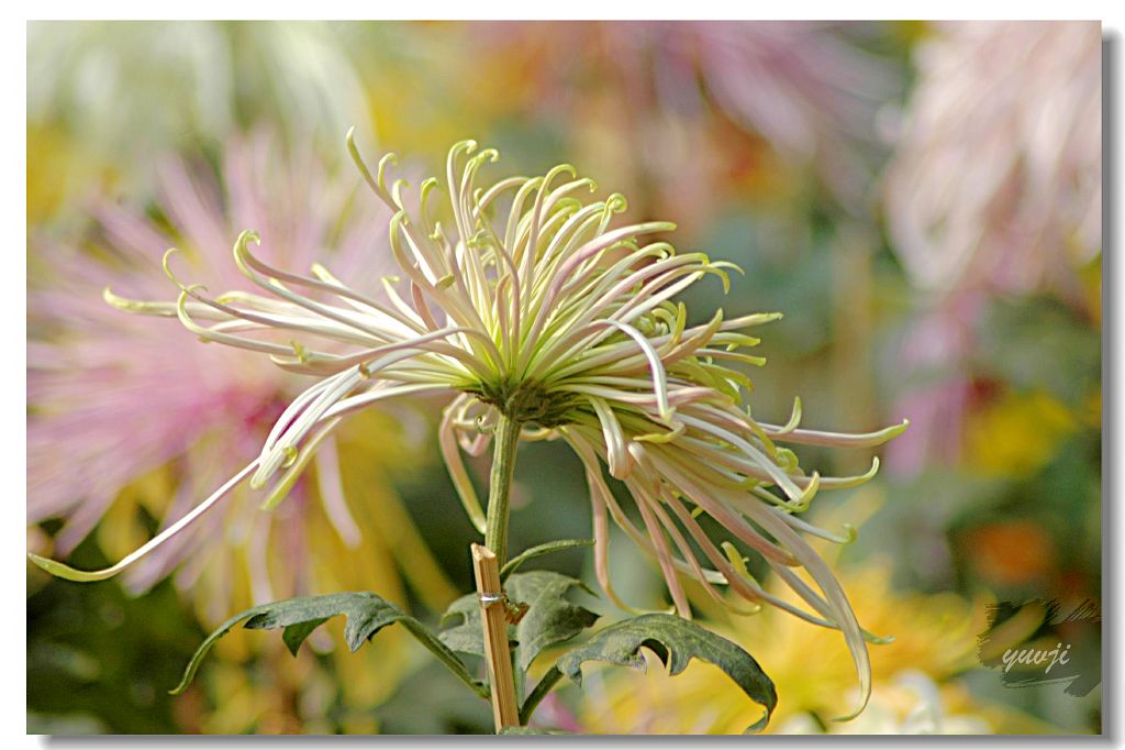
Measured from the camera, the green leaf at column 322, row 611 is 0.382 metres away.
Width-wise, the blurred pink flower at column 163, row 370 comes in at 0.155 metres.
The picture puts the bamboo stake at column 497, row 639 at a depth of 0.396 metres.
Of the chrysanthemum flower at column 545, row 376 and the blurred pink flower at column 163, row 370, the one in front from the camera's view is the chrysanthemum flower.
